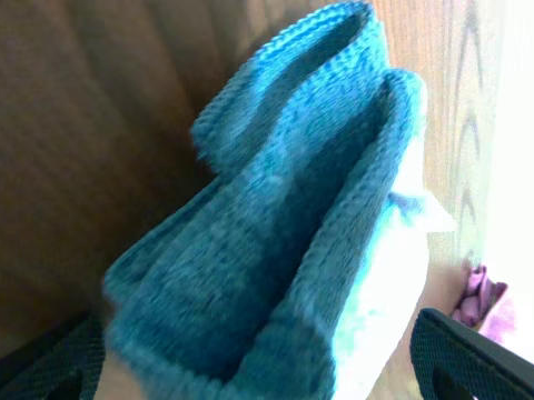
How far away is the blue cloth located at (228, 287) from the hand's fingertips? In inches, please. ~0.7 in
